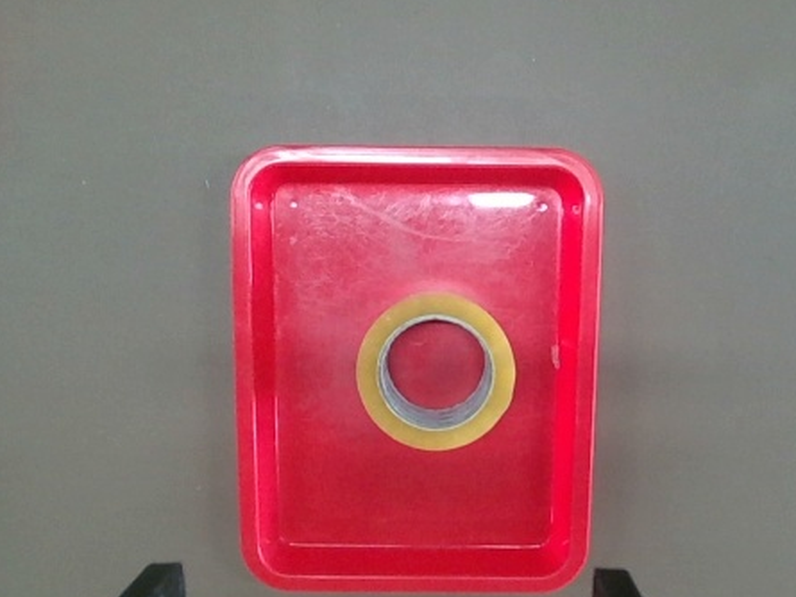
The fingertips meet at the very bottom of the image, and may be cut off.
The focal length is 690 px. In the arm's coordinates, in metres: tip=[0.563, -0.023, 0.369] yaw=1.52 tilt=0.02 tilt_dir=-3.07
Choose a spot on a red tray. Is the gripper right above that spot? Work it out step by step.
Red tray: at (419, 285)
Spot straight below the gripper: (423, 362)
Error right in the image: about -0.002 m
Error up in the image: about 0.059 m
Image right, in the arm's axes = (cos(yaw), sin(yaw)) = (cos(1.52), sin(1.52)) = (0.051, 0.999)
Image up, in the arm's axes = (-sin(yaw), cos(yaw)) = (-0.999, 0.051)
Move = error right * image right + error up * image up = -0.002 * (0.051, 0.999) + 0.059 * (-0.999, 0.051) = (-0.059, 0.001) m
New position = tip + move = (0.563, -0.023) + (-0.059, 0.001) = (0.504, -0.022) m
Distance to move = sqrt((-0.059)^2 + 0.001^2) = 0.059 m
Lined up (within 0.02 m)? 0.059 >= 0.02, so no
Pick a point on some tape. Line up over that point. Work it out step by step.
Tape: at (423, 428)
Spot straight below the gripper: (423, 362)
Error right in the image: about -0.001 m
Error up in the image: about -0.041 m
Image right, in the arm's axes = (cos(yaw), sin(yaw)) = (cos(1.52), sin(1.52)) = (0.051, 0.999)
Image up, in the arm's axes = (-sin(yaw), cos(yaw)) = (-0.999, 0.051)
Move = error right * image right + error up * image up = -0.001 * (0.051, 0.999) + (-0.041) * (-0.999, 0.051) = (0.041, -0.003) m
New position = tip + move = (0.563, -0.023) + (0.041, -0.003) = (0.604, -0.026) m
Distance to move = sqrt(0.041^2 + (-0.003)^2) = 0.041 m
Already lined up (within 0.02 m)? 0.041 >= 0.02, so no
